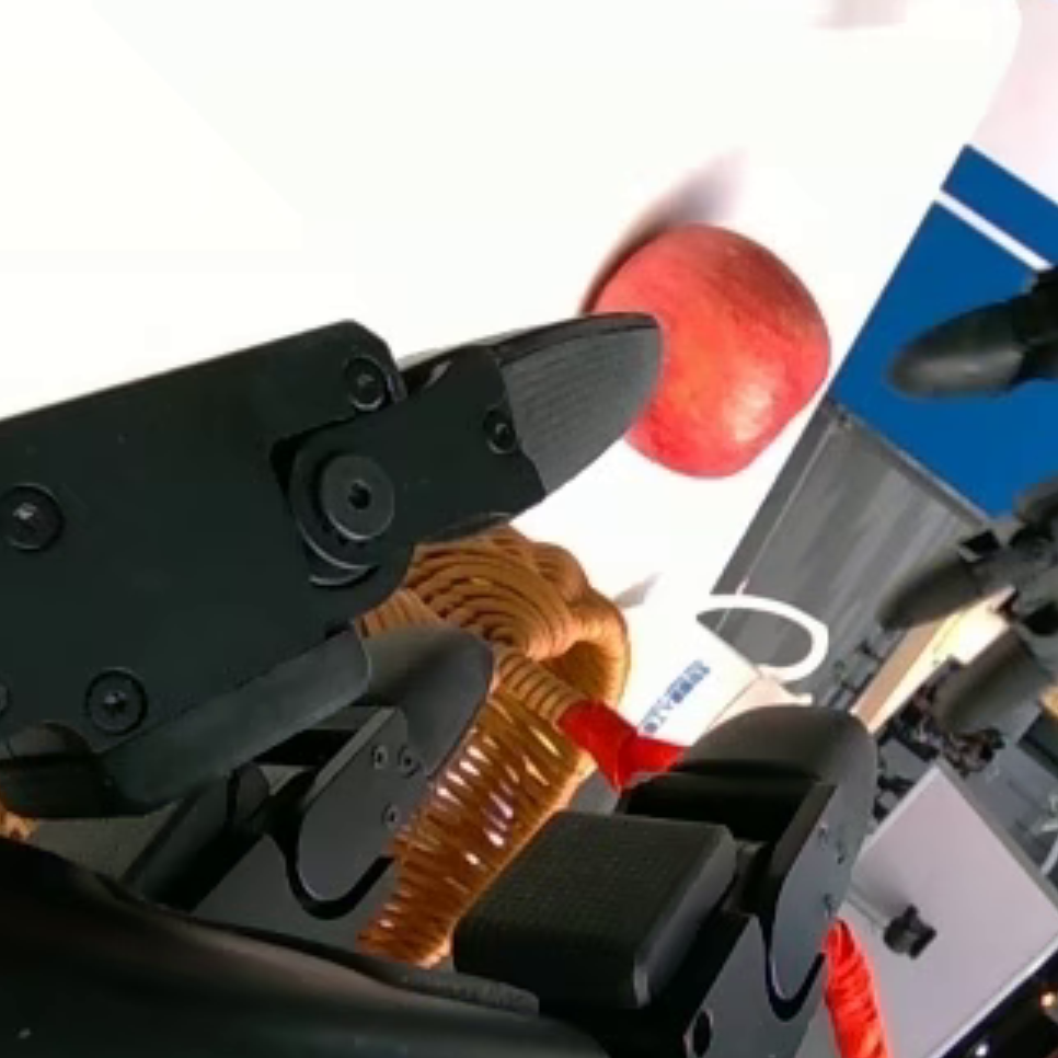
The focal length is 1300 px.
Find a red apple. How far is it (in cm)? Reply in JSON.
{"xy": [744, 333], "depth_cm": 41.1}
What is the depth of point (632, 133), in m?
0.373
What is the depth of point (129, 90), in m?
0.224
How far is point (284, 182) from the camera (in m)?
0.272
